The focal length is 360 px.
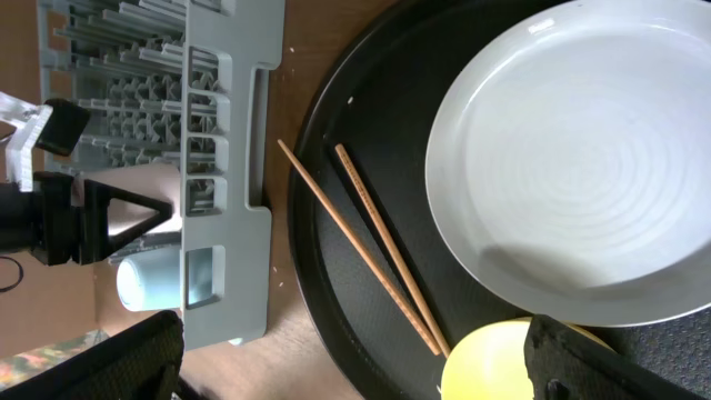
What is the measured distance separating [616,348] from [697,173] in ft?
0.365

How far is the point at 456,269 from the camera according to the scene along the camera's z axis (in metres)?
0.280

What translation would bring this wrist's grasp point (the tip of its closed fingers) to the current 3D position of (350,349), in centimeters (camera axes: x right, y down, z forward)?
(-0.2, 11.0, 25.2)

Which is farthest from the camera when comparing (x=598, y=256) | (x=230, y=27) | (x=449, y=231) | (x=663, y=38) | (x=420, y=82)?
(x=230, y=27)

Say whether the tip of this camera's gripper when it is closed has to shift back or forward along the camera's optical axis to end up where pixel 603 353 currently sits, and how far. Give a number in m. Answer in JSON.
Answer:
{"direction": "back", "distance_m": 0.026}

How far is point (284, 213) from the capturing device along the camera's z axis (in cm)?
40.1

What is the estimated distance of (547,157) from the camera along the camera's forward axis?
0.233m

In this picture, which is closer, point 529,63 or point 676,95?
point 676,95

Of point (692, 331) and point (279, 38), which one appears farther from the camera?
point (279, 38)

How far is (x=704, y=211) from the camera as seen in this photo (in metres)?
0.189

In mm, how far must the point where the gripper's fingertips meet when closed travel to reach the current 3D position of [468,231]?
192

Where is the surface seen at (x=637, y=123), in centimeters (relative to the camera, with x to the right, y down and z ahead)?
(16.2, -4.3, 20.3)

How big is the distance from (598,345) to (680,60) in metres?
0.196

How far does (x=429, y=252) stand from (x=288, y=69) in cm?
23.9

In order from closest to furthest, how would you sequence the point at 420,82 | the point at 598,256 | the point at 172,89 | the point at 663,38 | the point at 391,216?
the point at 663,38 → the point at 598,256 → the point at 420,82 → the point at 391,216 → the point at 172,89

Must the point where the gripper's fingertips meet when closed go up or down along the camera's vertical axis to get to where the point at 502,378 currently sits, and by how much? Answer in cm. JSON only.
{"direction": "down", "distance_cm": 9.6}

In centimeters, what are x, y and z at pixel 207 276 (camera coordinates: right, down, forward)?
(-15.3, 8.1, 37.7)

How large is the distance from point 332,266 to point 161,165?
0.206m

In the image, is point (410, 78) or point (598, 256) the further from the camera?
point (410, 78)

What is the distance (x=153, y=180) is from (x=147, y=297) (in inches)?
4.52

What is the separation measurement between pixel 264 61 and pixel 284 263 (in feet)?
0.717

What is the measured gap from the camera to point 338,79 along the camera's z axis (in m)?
0.318

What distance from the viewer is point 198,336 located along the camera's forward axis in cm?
36.9

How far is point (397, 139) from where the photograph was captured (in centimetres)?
30.3

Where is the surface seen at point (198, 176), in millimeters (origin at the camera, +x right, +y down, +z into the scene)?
(-148, -22, 344)

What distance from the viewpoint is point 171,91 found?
0.494m

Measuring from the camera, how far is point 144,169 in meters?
0.362
